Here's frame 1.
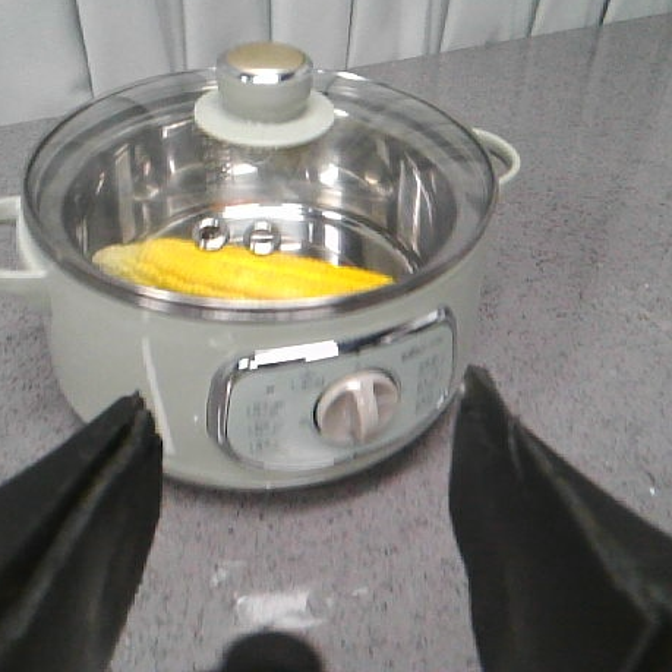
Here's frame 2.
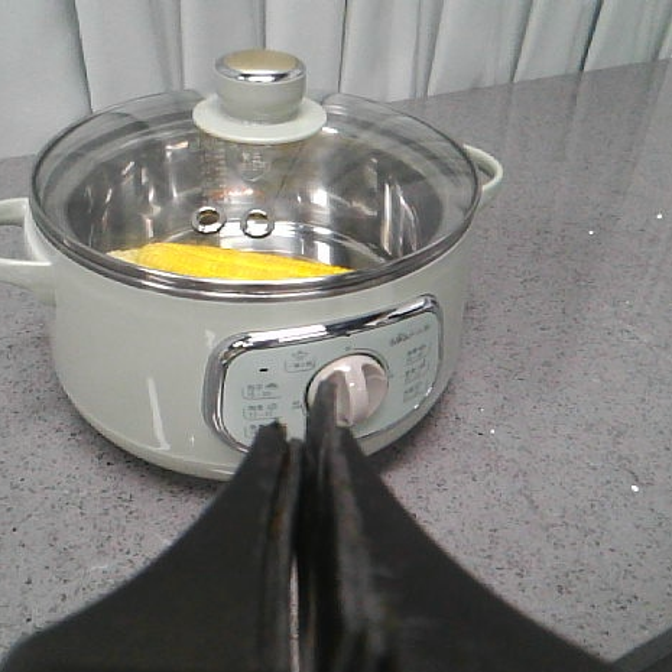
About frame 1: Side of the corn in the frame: left.
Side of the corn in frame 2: left.
